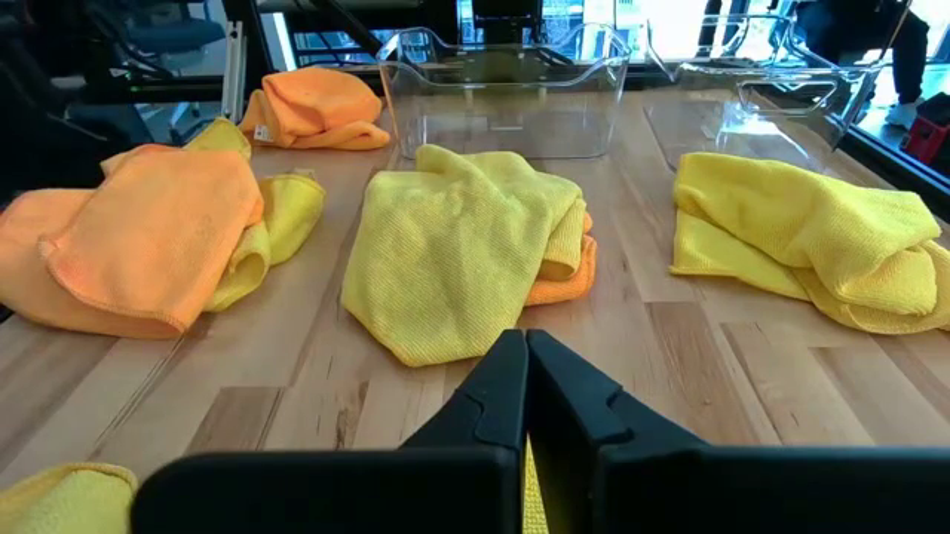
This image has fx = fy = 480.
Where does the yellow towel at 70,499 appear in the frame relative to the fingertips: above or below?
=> The yellow towel at 70,499 appears below the fingertips in the frame.
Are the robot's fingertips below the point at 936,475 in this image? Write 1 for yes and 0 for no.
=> 0.
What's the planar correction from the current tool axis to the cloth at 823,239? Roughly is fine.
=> Shift 21cm right and 4cm down.
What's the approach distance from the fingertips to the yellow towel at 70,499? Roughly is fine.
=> Close to 6cm.
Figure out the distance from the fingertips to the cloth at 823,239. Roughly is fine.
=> I estimate 29cm.
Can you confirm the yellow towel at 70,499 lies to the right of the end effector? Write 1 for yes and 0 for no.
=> 0
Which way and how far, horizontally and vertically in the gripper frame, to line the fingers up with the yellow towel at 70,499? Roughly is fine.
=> Go 19cm left and 11cm down.
